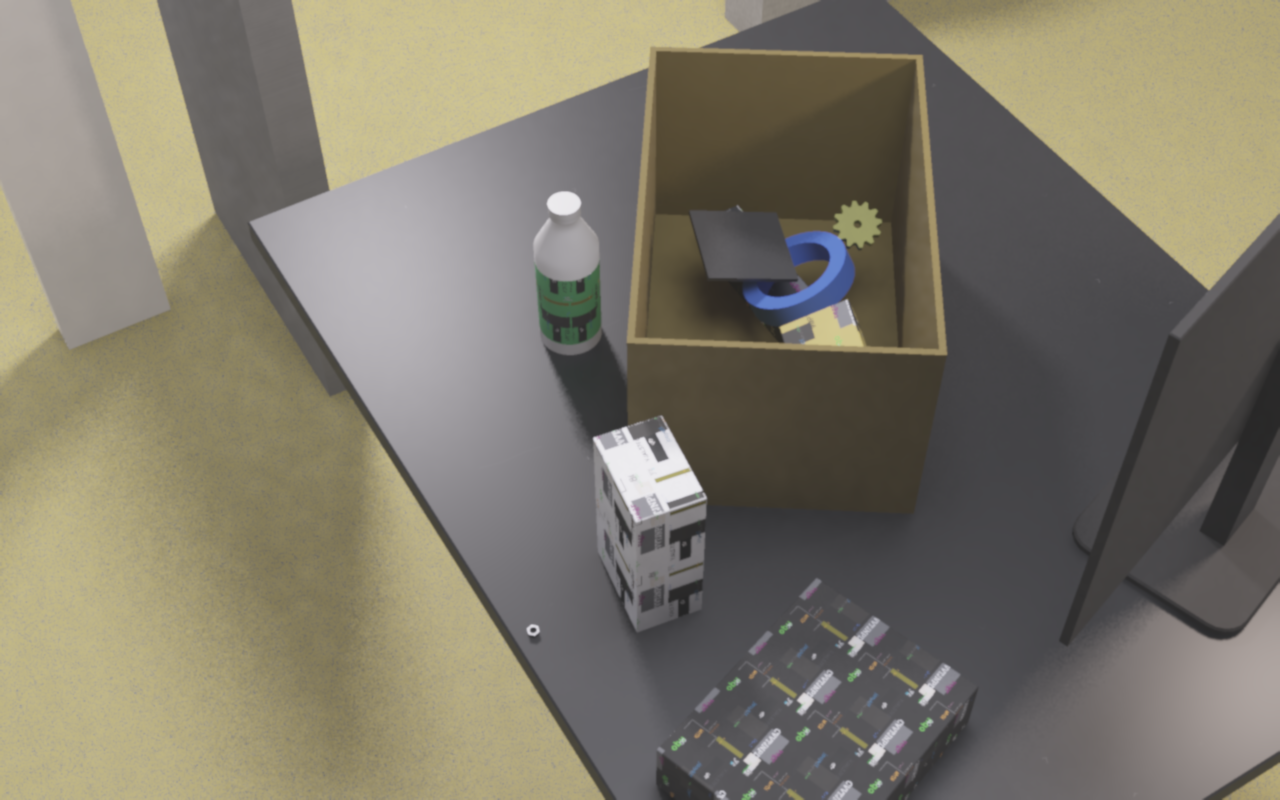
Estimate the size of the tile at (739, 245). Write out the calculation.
True size: about 9.0 cm
Endpoints: (698, 245), (787, 247)
Apparent size = sqrt((787 - 698)^2 + (247 - 245)^2) = 89 px
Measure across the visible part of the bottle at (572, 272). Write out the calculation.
True size: about 6.0 cm
Endpoints: (535, 274), (599, 272)
Apparent size = sqrt((599 - 535)^2 + (274 - 272)^2) = 64 px
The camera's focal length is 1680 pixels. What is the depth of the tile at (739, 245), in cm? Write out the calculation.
Depth = focal length * true size / apparent size = 1680 * 9.0 / 89 = 169.9 cm
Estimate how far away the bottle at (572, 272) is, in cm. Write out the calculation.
Depth = focal length * true size / apparent size = 1680 * 6.0 / 64 = 157.5 cm
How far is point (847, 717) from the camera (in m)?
1.329
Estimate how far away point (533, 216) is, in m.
1.776
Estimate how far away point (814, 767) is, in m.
1.302
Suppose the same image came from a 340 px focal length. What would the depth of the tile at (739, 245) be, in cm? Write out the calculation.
Depth = focal length * true size / apparent size = 340 * 9.0 / 89 = 34.4 cm
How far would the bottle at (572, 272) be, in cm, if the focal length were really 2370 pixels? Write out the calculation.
Depth = focal length * true size / apparent size = 2370 * 6.0 / 64 = 222.2 cm
